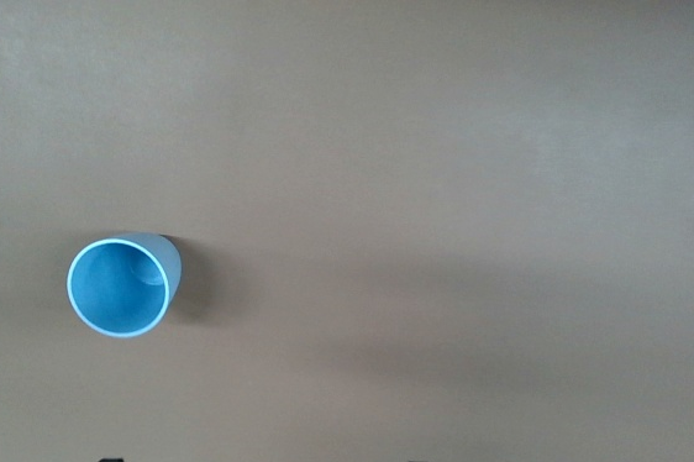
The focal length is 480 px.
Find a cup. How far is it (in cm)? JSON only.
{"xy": [124, 277], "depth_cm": 45.0}
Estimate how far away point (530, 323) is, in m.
0.495
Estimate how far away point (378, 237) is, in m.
0.465
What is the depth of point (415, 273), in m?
0.476
